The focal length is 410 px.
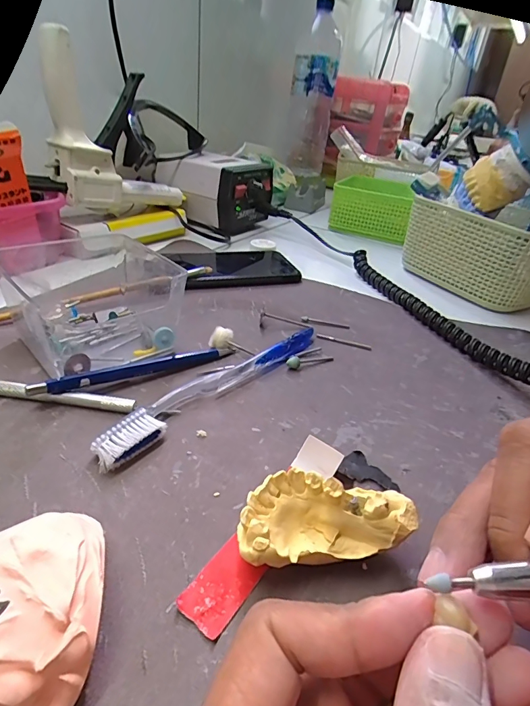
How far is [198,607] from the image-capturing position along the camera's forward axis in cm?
15.2

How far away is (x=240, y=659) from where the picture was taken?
0.317 ft

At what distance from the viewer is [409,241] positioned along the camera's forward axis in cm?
48.2

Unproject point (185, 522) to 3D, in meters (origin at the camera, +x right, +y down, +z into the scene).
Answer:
(-0.036, 0.076, 0.182)

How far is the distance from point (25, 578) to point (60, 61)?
426mm

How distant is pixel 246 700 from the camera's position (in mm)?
89

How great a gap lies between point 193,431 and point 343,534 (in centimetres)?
10.0

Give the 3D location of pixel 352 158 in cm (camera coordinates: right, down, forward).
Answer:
(15.0, -33.5, 70.9)

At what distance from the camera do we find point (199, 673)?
135 mm

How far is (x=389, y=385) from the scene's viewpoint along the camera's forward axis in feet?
0.954

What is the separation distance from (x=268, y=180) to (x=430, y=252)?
24.0cm

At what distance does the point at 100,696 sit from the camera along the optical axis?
0.416 feet

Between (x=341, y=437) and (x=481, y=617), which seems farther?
(x=341, y=437)

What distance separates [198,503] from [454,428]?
16.8 centimetres

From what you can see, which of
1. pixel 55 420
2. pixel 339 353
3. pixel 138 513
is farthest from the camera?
pixel 339 353

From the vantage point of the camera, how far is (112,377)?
0.249m

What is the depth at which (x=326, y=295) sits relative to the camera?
411mm

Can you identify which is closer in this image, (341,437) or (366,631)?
(366,631)

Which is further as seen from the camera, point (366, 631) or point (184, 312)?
point (184, 312)

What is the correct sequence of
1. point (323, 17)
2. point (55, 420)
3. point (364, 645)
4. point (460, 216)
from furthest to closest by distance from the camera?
1. point (323, 17)
2. point (460, 216)
3. point (55, 420)
4. point (364, 645)

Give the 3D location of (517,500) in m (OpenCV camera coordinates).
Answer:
(0.071, 0.042, 0.116)

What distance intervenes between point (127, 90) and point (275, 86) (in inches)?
19.52

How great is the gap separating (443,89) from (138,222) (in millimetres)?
2216
